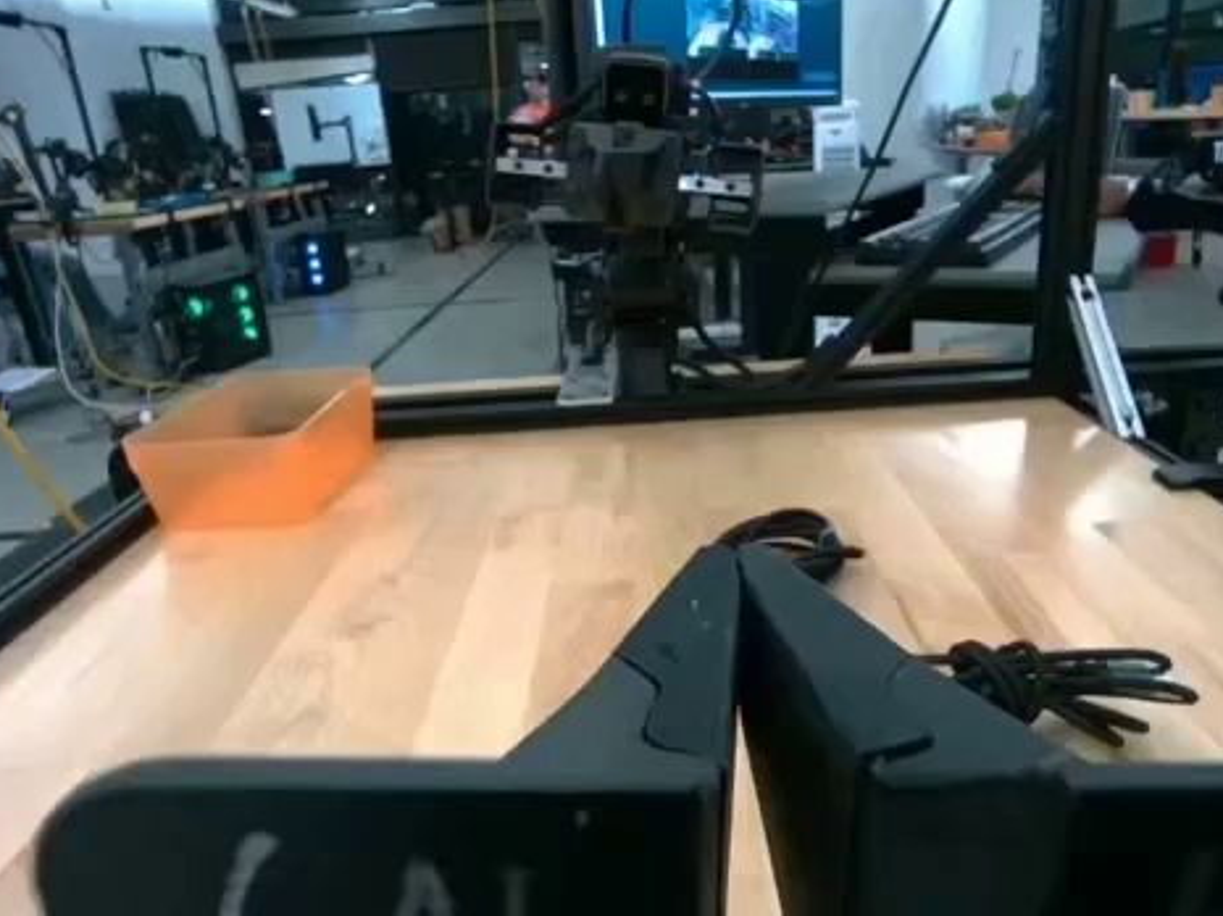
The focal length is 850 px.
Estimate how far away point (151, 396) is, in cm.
410.3
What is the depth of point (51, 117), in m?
4.55
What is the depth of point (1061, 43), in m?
0.67
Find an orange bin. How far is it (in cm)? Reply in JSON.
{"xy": [256, 448], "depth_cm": 56.9}
